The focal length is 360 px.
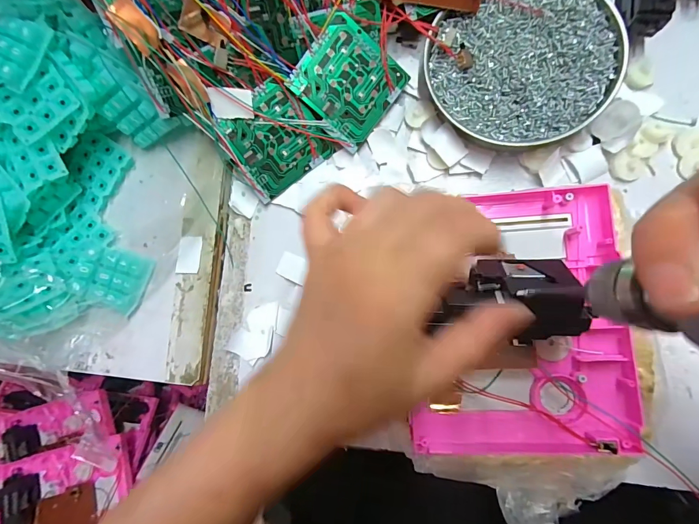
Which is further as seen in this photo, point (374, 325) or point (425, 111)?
point (425, 111)

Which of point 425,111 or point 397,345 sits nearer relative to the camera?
point 397,345

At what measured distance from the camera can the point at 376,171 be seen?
0.297m

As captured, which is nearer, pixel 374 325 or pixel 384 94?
pixel 374 325

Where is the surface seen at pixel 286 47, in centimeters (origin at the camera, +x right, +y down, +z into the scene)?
(-4.8, -16.4, 27.6)

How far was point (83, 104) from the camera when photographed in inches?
10.50

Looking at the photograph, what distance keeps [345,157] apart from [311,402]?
0.669 ft

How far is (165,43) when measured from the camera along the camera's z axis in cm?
24.3

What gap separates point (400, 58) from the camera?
30.0 centimetres

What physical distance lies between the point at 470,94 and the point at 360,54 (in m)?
0.091

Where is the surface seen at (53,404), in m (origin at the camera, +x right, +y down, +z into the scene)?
(-0.455, 0.220, 0.558)

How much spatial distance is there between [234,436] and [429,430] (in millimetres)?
122

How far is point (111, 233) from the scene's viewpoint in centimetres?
30.9

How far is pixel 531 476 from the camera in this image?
0.225m

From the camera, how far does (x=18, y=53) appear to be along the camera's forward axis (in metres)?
0.250

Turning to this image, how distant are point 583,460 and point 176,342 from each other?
0.970 ft

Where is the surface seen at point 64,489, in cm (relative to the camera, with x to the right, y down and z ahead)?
(-40.1, 32.0, 51.1)

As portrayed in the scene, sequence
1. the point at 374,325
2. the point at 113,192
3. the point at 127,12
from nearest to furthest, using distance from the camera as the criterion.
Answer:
1. the point at 374,325
2. the point at 127,12
3. the point at 113,192

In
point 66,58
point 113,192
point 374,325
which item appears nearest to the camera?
point 374,325

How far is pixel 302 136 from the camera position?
29.1 cm

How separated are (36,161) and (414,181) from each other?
283 mm

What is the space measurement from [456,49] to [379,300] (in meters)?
0.236

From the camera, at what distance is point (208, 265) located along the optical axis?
29.4 cm
